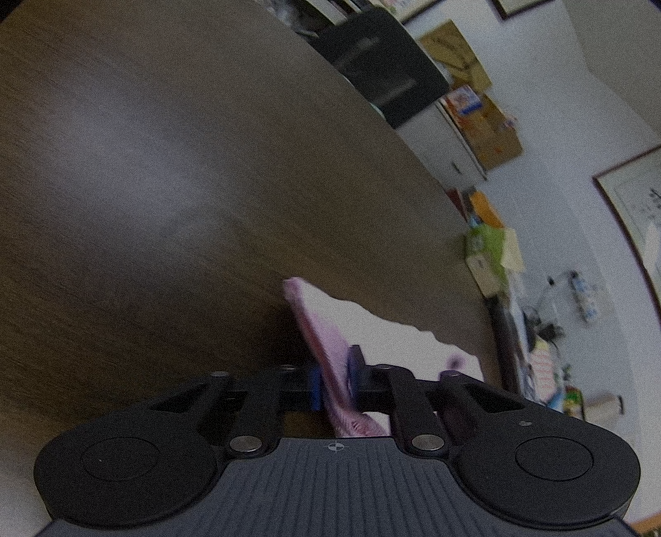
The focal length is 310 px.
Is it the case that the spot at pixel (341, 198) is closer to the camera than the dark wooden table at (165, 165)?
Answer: no
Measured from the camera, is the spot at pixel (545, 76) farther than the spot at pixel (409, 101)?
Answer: yes
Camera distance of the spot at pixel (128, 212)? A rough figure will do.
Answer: 11cm
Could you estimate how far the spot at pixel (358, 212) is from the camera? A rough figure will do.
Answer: 26cm
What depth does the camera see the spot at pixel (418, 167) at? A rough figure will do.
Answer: 51cm
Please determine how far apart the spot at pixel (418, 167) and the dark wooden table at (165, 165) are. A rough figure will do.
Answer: 47cm
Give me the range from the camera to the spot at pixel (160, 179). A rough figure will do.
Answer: 12cm
